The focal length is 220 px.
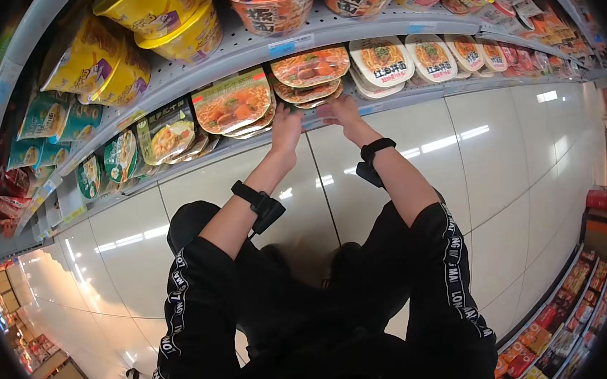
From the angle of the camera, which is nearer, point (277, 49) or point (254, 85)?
point (277, 49)

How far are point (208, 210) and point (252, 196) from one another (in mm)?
111

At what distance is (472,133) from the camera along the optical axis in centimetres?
346.5

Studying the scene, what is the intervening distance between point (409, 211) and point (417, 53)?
401 millimetres

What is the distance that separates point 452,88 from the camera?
0.585 metres

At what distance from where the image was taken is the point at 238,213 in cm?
32.7

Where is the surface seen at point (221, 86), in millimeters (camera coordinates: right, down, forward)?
(-160, -199, 371)

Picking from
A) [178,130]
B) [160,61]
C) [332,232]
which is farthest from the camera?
[332,232]

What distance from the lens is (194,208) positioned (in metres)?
0.375

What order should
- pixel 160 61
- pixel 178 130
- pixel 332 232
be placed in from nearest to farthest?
pixel 160 61
pixel 178 130
pixel 332 232

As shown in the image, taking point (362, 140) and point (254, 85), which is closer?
point (254, 85)

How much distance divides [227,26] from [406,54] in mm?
411

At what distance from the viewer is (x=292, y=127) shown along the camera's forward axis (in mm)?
359

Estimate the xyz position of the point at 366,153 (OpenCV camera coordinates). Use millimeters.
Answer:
(122, -68, 406)

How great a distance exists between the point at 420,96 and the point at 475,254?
761mm

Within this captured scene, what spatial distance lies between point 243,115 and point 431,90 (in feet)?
1.984

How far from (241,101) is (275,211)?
0.215 metres

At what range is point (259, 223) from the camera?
1.243ft

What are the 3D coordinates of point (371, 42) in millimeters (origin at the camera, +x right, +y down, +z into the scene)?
(161, -342, 412)

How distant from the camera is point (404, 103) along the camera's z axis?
24.25 inches

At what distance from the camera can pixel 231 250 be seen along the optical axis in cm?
32.5

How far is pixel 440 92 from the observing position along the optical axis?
591mm
